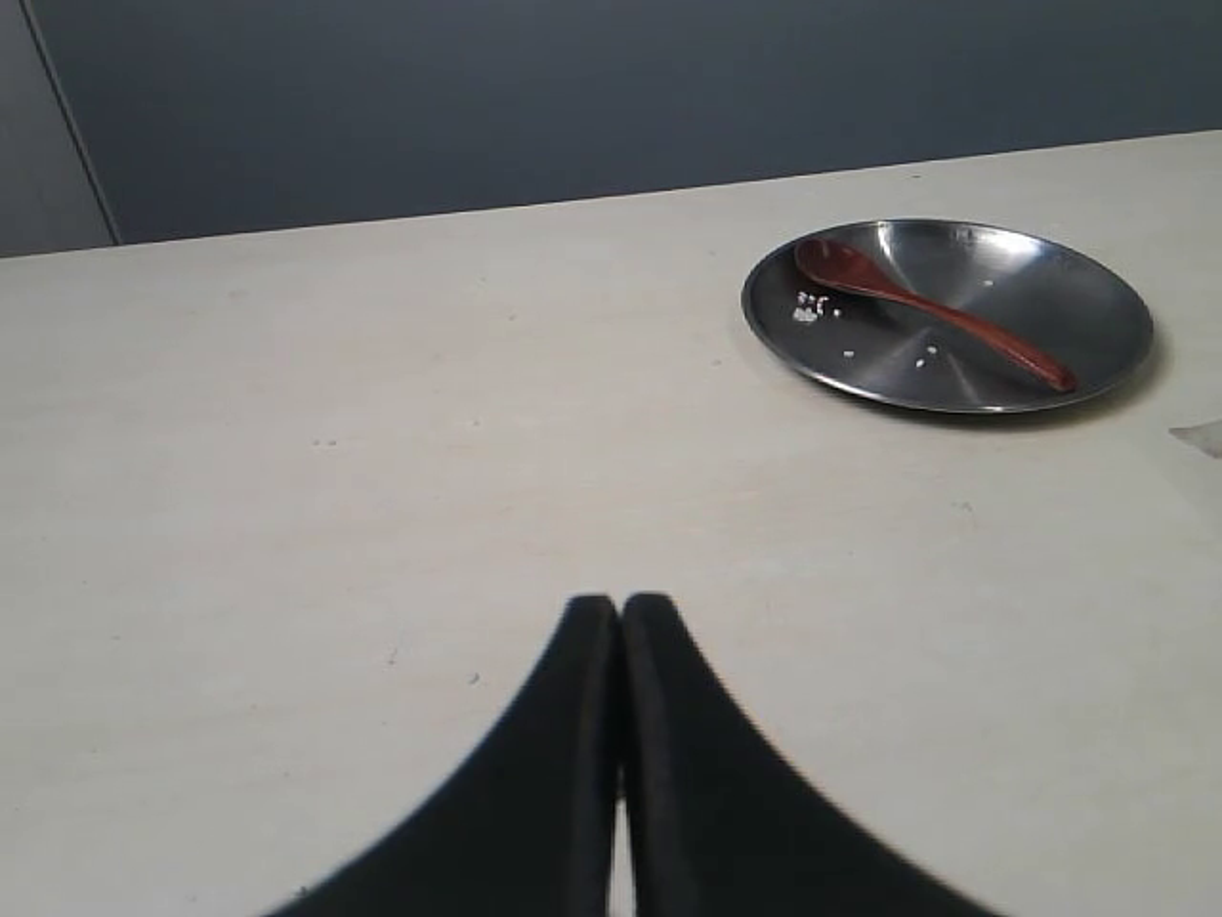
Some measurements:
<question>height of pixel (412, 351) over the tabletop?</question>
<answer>It's 0.000 m up.</answer>
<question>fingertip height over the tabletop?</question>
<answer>The drop is 0.162 m.</answer>
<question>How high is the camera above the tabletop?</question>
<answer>The camera is at 0.257 m.</answer>
